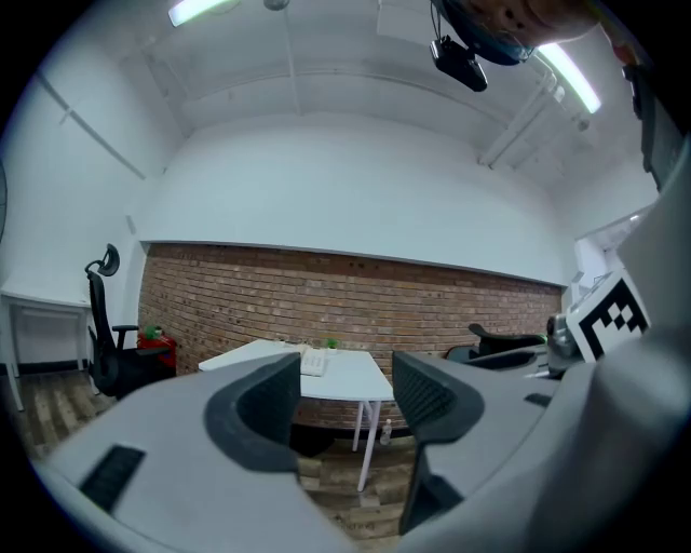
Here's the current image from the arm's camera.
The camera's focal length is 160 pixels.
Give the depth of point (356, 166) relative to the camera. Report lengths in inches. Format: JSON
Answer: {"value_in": 47.6}
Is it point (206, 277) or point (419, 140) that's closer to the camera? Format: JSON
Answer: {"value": "point (206, 277)"}
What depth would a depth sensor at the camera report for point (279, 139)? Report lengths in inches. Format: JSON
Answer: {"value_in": 49.1}
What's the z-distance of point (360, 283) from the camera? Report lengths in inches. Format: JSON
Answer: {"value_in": 46.0}
